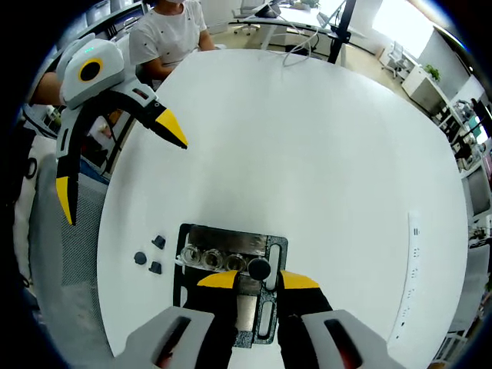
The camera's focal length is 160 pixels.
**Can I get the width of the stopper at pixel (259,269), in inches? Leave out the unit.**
0.7

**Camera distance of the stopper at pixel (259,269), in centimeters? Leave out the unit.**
12.7

